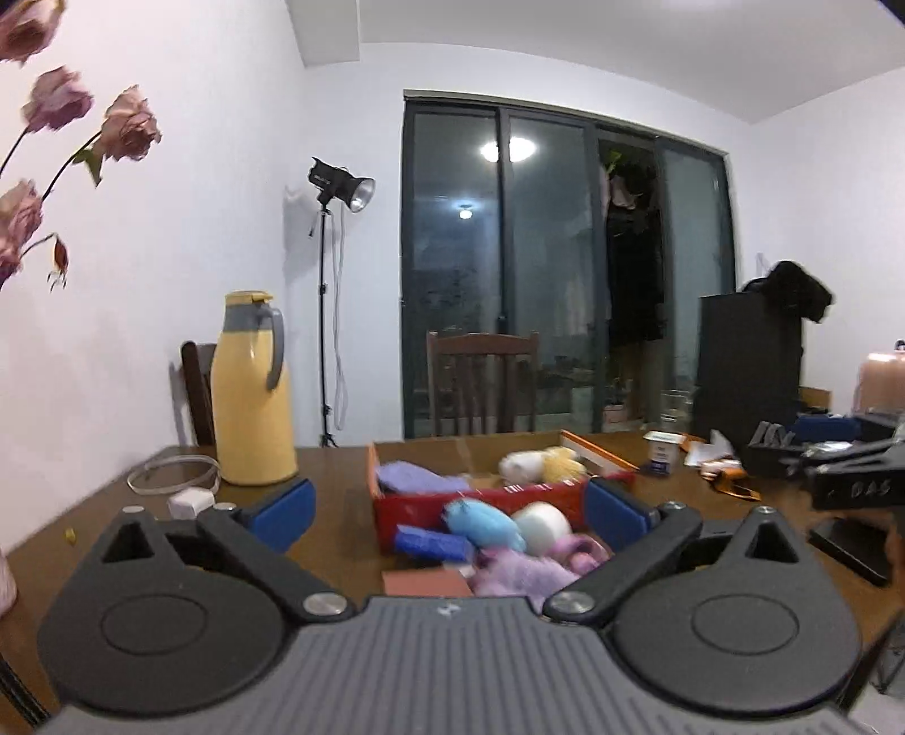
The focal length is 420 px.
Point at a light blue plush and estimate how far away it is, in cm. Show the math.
Position in the image: (480, 520)
Endpoints: (474, 546), (496, 508)
Apparent size = sqrt((496 - 474)^2 + (546 - 508)^2) = 44 px
Physical size ≈ 4.3 cm
Depth = focal length * physical size / apparent size = 420 * 4.3 / 44 = 41.0 cm
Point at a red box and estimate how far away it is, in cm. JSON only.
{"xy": [413, 508], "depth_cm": 43.9}
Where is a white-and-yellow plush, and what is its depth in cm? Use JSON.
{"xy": [541, 463], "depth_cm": 62.4}
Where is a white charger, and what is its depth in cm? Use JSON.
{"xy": [189, 501], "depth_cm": 47.4}
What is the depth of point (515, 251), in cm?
232.8
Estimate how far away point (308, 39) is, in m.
1.628
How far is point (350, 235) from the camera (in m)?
2.050
